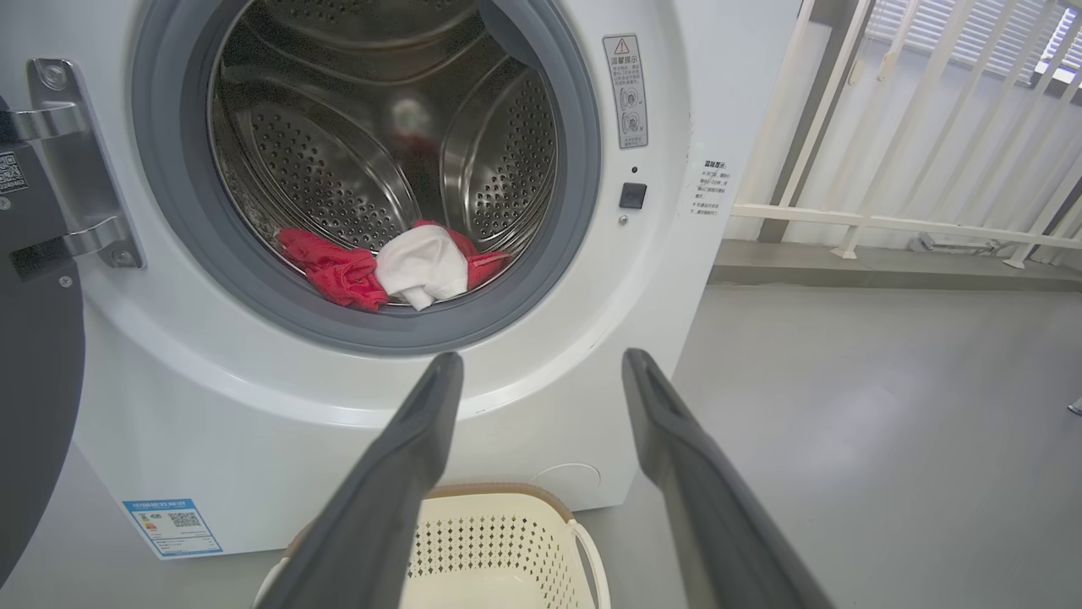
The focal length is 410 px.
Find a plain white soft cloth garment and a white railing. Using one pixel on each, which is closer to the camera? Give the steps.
Plain white soft cloth garment: at (423, 271), depth ≈ 42.9 cm
White railing: at (948, 159), depth ≈ 147.2 cm
Comparison: 42.9 < 147.2
Closer to the camera: plain white soft cloth garment
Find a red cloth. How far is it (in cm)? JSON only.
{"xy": [340, 267], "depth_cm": 39.9}
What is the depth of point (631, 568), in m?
0.55
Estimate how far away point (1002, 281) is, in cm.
158.7
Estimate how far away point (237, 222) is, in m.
0.35
